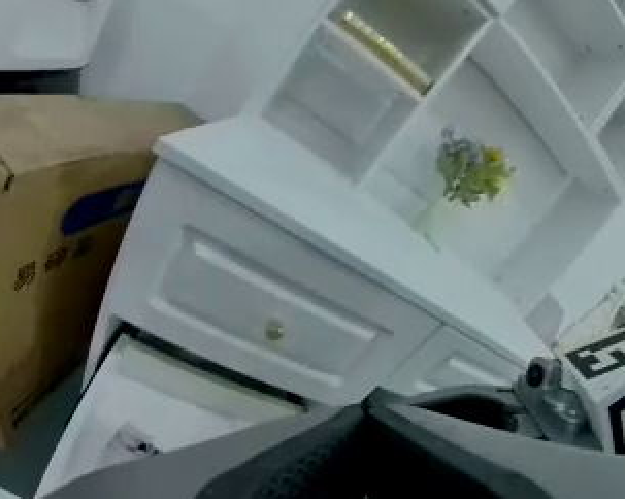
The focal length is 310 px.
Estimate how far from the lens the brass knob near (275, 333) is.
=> 368 mm
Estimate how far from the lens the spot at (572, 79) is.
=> 738 mm
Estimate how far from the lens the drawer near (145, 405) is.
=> 484 mm
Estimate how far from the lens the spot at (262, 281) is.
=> 367 mm
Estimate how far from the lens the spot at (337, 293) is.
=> 375 mm
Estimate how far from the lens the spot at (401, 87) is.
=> 601 mm
